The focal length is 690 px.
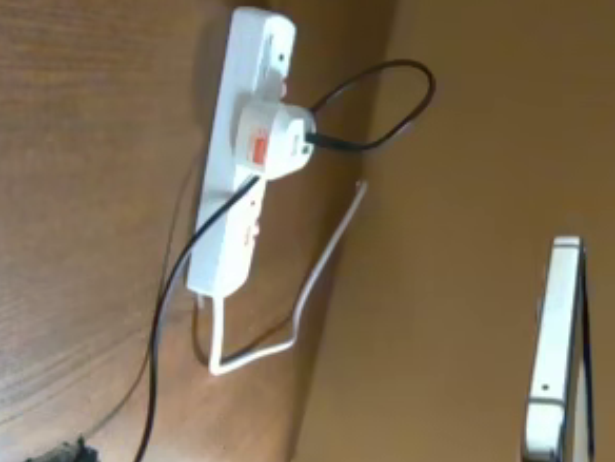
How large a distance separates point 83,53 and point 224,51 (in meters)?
0.14

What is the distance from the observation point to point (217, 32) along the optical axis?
1.515 feet

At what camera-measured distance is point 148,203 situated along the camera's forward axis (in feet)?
1.46

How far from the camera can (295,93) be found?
614 millimetres

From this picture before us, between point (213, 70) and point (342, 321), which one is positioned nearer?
point (213, 70)

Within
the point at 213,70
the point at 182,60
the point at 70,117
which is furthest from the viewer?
the point at 213,70

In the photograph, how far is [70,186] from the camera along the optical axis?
0.37 meters

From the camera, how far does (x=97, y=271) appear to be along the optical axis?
41.4 centimetres

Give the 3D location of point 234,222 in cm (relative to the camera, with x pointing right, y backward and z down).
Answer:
(-4.9, -50.9, -0.6)

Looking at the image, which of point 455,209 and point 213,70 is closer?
point 213,70

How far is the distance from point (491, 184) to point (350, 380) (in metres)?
0.34

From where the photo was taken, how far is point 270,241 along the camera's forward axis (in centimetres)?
66.0

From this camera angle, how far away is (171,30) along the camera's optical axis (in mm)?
415

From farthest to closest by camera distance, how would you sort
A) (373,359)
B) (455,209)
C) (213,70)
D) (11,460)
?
(373,359)
(455,209)
(213,70)
(11,460)

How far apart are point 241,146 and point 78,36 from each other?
5.63 inches

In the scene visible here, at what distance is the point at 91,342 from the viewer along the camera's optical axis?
1.415ft

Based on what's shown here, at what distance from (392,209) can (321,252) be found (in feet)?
0.39

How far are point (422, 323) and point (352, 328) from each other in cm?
9.9

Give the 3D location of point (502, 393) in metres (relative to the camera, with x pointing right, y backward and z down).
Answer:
(0.251, -0.848, 0.209)

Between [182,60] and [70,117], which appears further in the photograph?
[182,60]

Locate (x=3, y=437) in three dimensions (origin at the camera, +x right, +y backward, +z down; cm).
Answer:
(-15.4, -38.1, 10.7)

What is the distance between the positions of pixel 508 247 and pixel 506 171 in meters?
0.09

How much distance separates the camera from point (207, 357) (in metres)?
0.60
